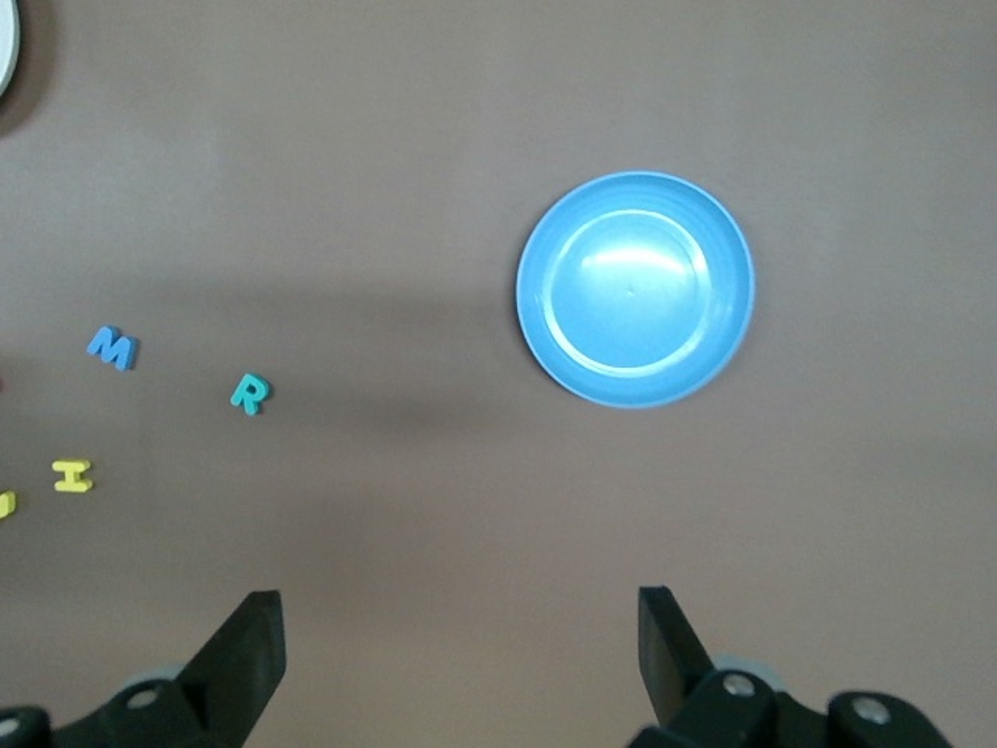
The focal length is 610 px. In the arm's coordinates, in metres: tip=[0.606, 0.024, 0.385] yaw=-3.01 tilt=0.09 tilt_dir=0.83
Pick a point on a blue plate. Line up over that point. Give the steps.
Blue plate: pixel (636, 289)
Going straight down, the gripper lands at: (516, 366)
Gap right in the picture ≈ 0.105 m
Gap up in the picture ≈ 0.069 m
Picture right, in the arm's axes = (cos(yaw), sin(yaw)) = (cos(-3.01), sin(-3.01)) = (-0.991, -0.131)
Picture up, in the arm's axes = (-sin(yaw), cos(yaw)) = (0.131, -0.991)
Move = gap right * picture right + gap up * picture up = 0.105 * (-0.991, -0.131) + 0.069 * (0.131, -0.991) = (-0.095, -0.082) m
New position = tip + move = (0.606, 0.024) + (-0.095, -0.082) = (0.511, -0.058) m
Length of the move = sqrt((-0.095)^2 + (-0.082)^2) = 0.125 m
Lined up before moving (within 0.02 m)? 0.125 >= 0.02, so no
